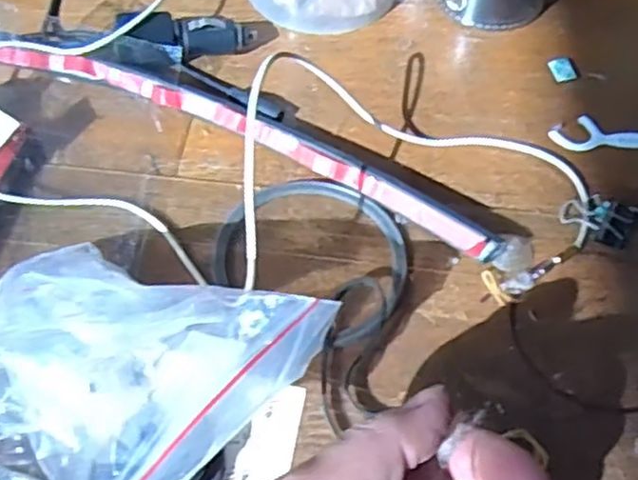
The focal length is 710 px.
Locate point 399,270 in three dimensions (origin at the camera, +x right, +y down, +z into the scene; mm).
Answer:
(35, 14, 318)

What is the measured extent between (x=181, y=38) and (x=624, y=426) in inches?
10.85

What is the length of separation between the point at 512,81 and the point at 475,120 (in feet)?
0.117

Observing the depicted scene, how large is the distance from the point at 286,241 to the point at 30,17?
0.215 m

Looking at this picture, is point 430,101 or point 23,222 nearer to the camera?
point 23,222

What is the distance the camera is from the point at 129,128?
1.194ft

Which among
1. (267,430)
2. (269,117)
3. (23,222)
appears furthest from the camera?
(269,117)

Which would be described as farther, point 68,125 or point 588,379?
point 68,125

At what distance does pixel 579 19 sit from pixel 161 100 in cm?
24.1

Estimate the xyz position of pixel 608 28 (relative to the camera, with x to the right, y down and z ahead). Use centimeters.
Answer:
(16.1, -11.9, 41.4)

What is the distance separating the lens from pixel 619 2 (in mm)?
428

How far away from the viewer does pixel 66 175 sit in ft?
1.124

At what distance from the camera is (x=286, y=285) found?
0.316 meters

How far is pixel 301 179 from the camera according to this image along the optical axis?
0.351m

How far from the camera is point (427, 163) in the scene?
1.174 ft

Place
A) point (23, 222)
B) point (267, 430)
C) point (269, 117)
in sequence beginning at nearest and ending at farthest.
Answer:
1. point (267, 430)
2. point (23, 222)
3. point (269, 117)

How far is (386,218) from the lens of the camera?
1.092 feet

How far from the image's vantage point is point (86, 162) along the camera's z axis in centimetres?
34.9

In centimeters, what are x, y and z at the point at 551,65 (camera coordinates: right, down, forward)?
(12.3, -9.3, 38.9)

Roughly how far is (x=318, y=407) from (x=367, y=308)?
0.163 feet

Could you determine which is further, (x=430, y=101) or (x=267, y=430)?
(x=430, y=101)

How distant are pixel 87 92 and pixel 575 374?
276mm

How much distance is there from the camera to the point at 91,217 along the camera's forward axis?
0.331m
